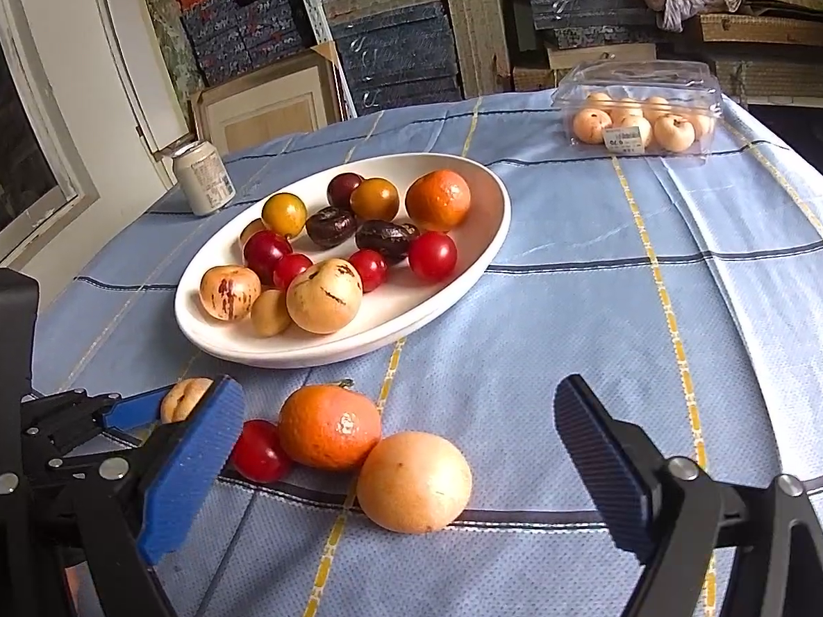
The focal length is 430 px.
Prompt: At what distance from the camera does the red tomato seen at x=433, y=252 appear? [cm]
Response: ~25.8 cm

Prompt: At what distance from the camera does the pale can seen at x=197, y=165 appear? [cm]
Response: ~48.0 cm

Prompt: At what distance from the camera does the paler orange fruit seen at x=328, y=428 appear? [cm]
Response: ~16.5 cm

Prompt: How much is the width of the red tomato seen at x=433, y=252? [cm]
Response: ~3.0 cm

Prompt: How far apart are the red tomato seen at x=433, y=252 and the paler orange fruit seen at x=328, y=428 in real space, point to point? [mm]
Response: ~129 mm

